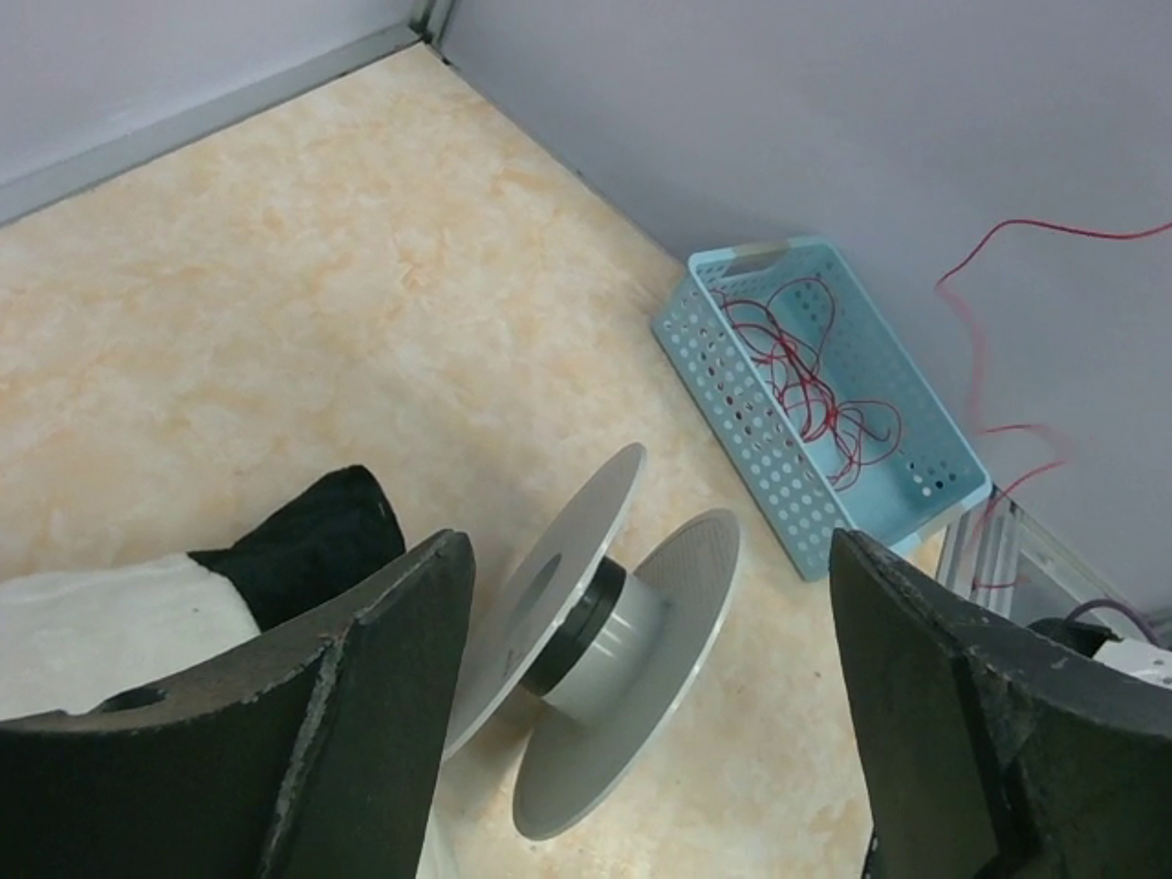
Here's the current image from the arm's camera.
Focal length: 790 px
Could you estimate how far the blue basket is from the camera? No need to be exact. Spell it out.
Thirty-one inches.
Tell me how far into the scene the spool seen at column 594, row 636 sits, measured from the camera. No need to be exact. Spell it out.
Fifteen inches.
teleop here, will the blue basket fit between the pads at 20 inches open?
Yes.
What distance separates the spool seen at column 594, row 636 from the blue basket seen at column 907, row 495? No need to be exact. Spell it out.
Nineteen inches.
